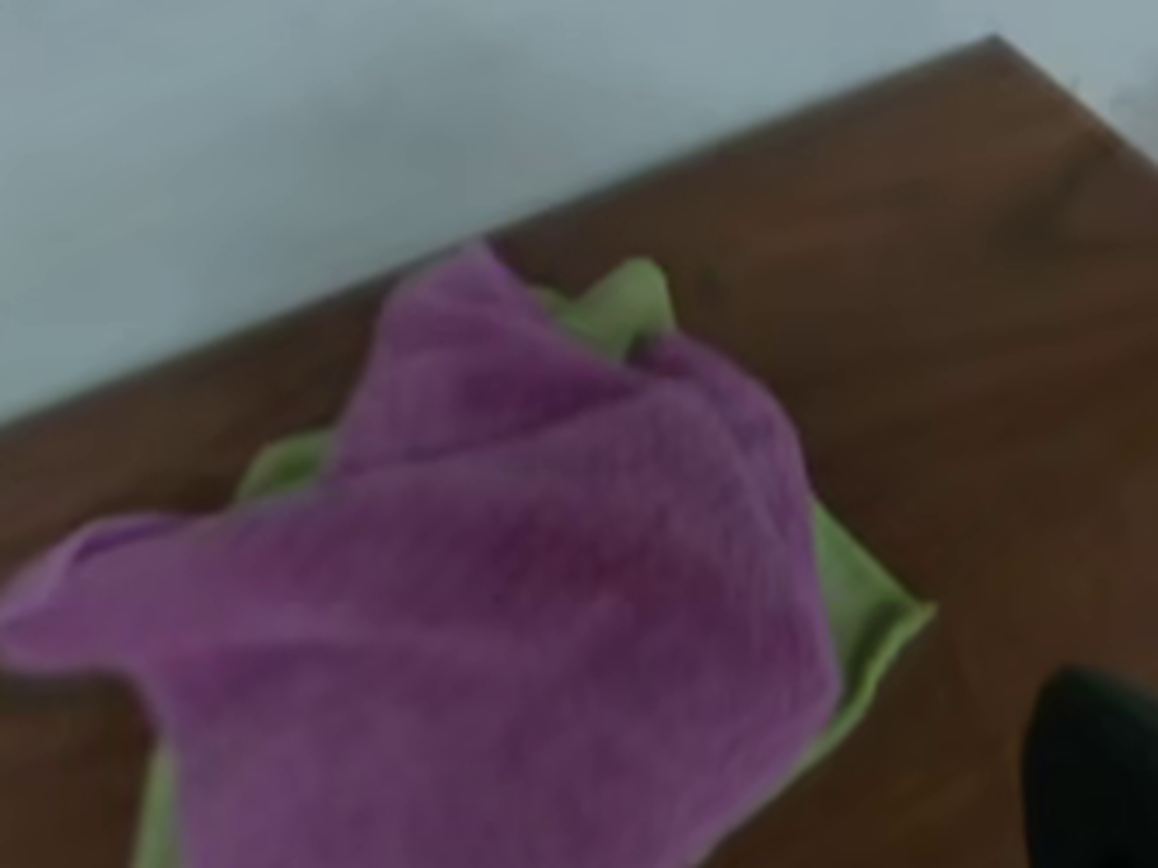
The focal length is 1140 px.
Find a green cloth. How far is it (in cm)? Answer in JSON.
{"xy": [620, 313], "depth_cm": 37.3}
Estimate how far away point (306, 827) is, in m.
0.271
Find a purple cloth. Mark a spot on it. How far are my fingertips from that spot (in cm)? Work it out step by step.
Where the fingertips would meet: pixel (480, 747), depth ≈ 9.5 cm
Purple cloth: pixel (474, 656), depth ≈ 28.8 cm
Ahead = object depth - fingertip depth = 28.8 - 9.5 = 19.3 cm
Right of the fingertips ≈ -0.2 cm
Down from the fingertips ≈ 4.8 cm
Total distance = sqrt(ahead^2 + right^2 + down^2) = sqrt(19.3^2 + (-0.2)^2 + 4.8^2) = 19.9 cm
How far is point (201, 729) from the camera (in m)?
0.294
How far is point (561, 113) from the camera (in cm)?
41.6
